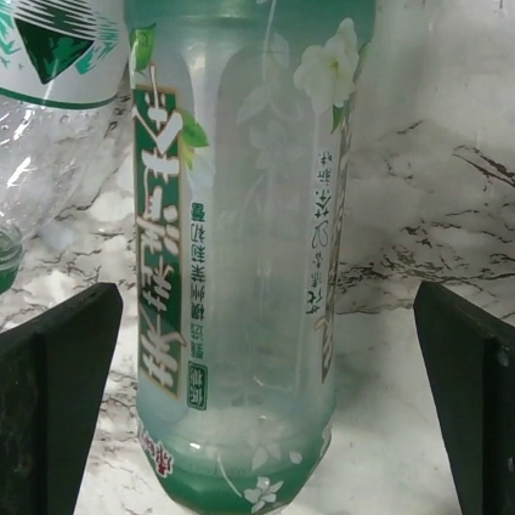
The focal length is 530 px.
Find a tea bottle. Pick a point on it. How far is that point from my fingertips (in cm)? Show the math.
Where the fingertips would meet: pixel (263, 293), depth ≈ 14.9 cm
Tea bottle: pixel (249, 238), depth ≈ 13.2 cm
Forward = object depth - fingertip depth = 13.2 - 14.9 = -1.7 cm
Right of the fingertips ≈ -0.3 cm
Down from the fingertips ≈ -1.6 cm
Total distance = √(forward² + right² + down²) = √((-1.7)² + (-0.3)² + (-1.6)²) = 2.4 cm
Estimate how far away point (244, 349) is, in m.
0.141
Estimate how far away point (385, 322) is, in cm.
18.3
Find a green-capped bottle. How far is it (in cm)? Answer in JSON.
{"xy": [1, 92], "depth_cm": 15.4}
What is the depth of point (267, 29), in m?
0.115
